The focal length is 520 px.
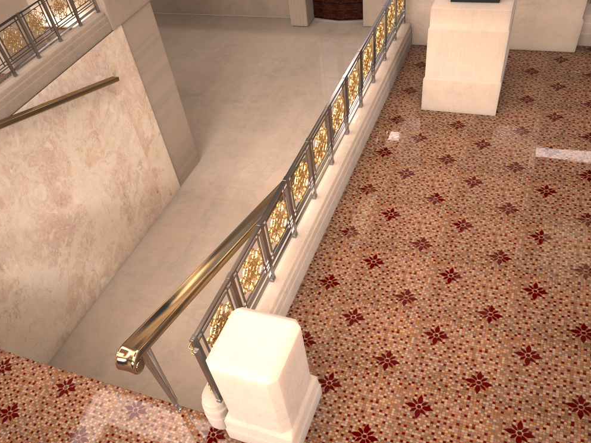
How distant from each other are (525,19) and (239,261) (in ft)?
14.8

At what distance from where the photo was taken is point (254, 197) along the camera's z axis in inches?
371

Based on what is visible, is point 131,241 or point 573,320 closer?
point 573,320

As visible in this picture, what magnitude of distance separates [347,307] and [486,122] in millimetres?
2531

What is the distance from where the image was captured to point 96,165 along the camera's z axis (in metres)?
7.73

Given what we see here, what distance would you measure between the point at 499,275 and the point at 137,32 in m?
6.76

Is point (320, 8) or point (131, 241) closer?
point (131, 241)

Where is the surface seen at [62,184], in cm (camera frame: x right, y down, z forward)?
(-314, -48, 716)

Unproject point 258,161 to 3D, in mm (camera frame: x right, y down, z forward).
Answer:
(-708, -1125, 10187)

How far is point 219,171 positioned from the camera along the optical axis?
10.1 meters

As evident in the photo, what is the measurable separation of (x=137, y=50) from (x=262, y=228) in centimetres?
610

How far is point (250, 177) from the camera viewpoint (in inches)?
388

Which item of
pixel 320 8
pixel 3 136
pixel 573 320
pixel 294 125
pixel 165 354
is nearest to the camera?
pixel 573 320

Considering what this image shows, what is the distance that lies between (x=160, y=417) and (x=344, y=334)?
4.29ft

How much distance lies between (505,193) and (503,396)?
1863 mm

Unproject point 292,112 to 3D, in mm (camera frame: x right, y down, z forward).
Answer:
(-56, -2260, 11307)

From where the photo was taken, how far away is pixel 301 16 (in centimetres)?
1404

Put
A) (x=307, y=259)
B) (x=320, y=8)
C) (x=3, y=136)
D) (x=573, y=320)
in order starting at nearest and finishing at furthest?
1. (x=573, y=320)
2. (x=307, y=259)
3. (x=3, y=136)
4. (x=320, y=8)

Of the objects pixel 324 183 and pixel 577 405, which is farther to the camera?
pixel 324 183

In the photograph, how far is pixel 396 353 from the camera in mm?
3332

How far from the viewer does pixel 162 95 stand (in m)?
9.03

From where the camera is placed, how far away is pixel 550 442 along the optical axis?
2.79m

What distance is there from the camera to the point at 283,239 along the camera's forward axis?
12.0ft
